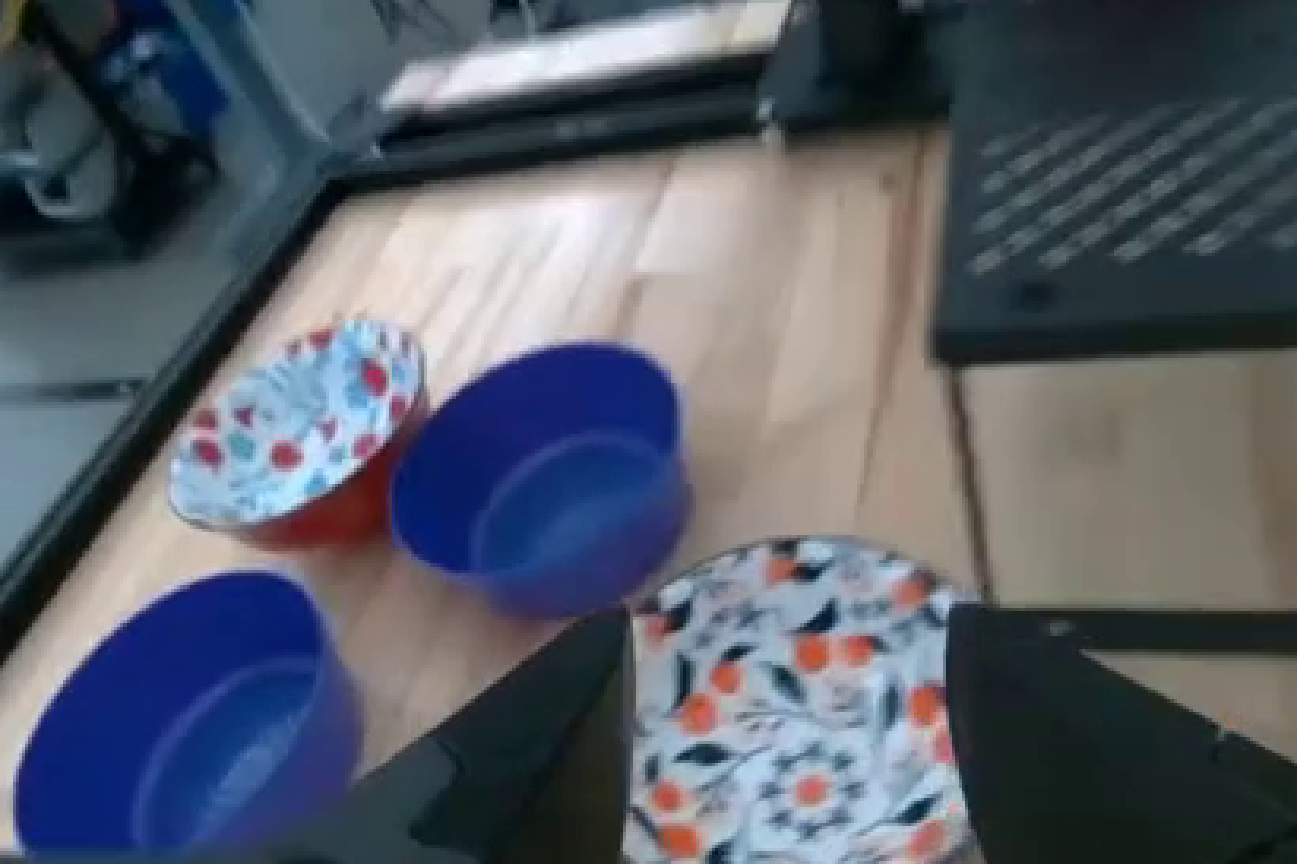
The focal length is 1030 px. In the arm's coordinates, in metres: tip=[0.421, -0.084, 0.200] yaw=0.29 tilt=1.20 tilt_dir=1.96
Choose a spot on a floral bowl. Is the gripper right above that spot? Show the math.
Floral bowl: pixel (776, 732)
Where the gripper would land: below the image
Offset right in the image ≈ -0.034 m
Offset up in the image ≈ 0.117 m
Image right, in the arm's axes = (cos(yaw), sin(yaw)) = (cos(0.29), sin(0.29)) = (0.958, 0.286)
Image up, in the arm's axes = (-sin(yaw), cos(yaw)) = (-0.286, 0.958)
Move = offset right * image right + offset up * image up = -0.034 * (0.958, 0.286) + 0.117 * (-0.286, 0.958) = (-0.066, 0.102) m
Goal = tip + move = (0.421, -0.084) + (-0.066, 0.102) = (0.355, 0.018) m
Distance to move = sqrt((-0.066)^2 + 0.102^2) = 0.121 m
Lined up (within 0.02 m)? 0.121 >= 0.02, so no
